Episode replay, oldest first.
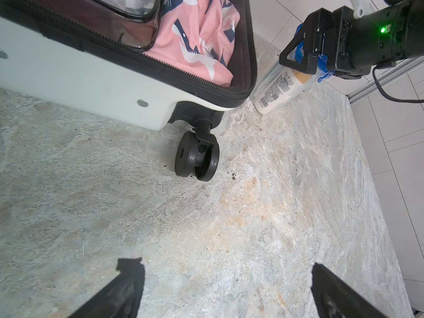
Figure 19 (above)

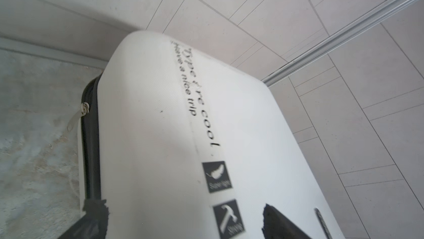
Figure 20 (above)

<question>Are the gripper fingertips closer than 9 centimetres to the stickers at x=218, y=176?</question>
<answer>yes</answer>
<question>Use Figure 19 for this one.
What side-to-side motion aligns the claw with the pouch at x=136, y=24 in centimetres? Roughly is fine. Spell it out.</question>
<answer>ten centimetres to the left</answer>
